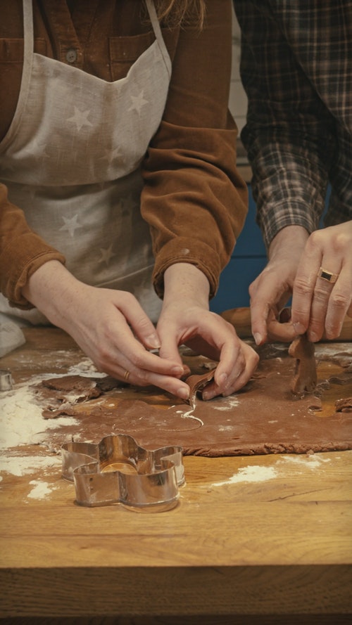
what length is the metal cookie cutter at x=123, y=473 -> 9.0 centimetres
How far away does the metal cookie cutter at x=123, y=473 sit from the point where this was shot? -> 80.0 centimetres
